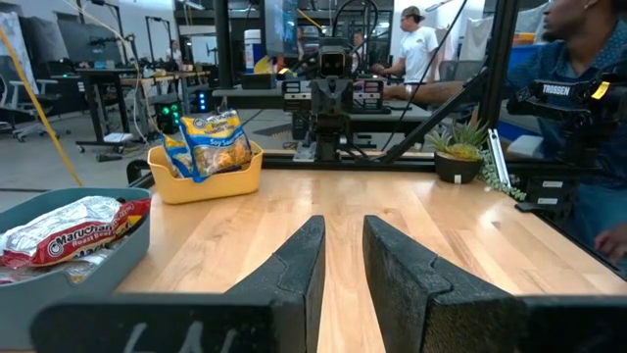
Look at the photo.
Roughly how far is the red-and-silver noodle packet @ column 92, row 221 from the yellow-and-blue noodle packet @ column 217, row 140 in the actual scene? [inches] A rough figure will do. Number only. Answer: 10
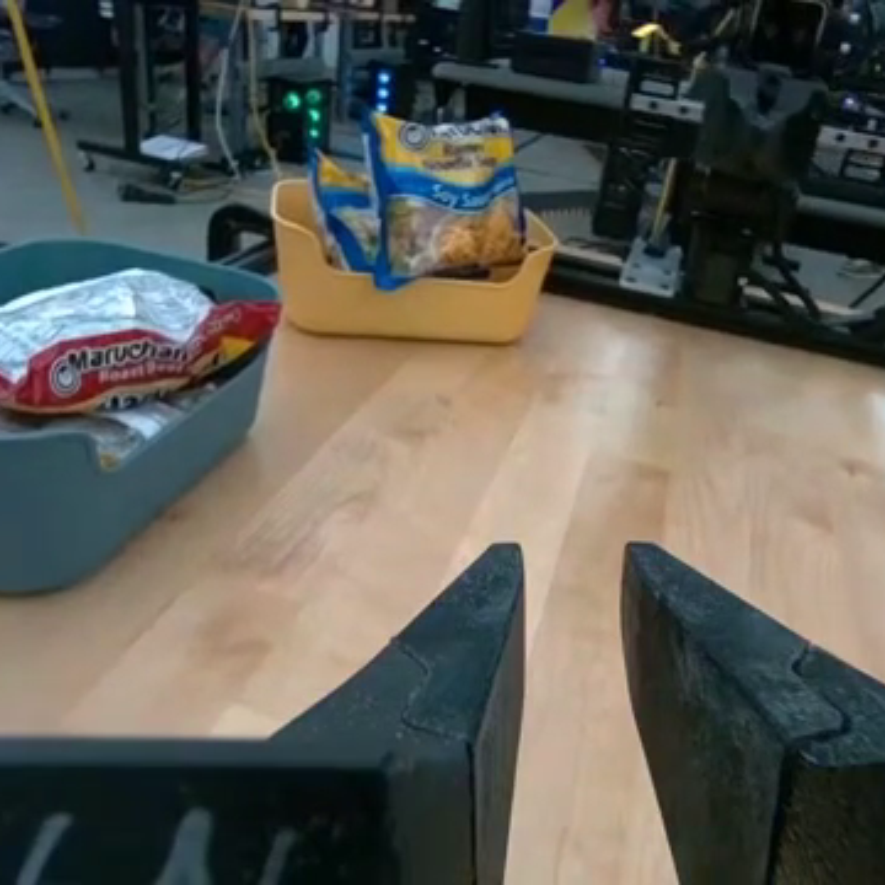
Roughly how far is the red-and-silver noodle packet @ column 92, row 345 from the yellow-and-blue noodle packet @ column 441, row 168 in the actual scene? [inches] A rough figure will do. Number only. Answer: 11
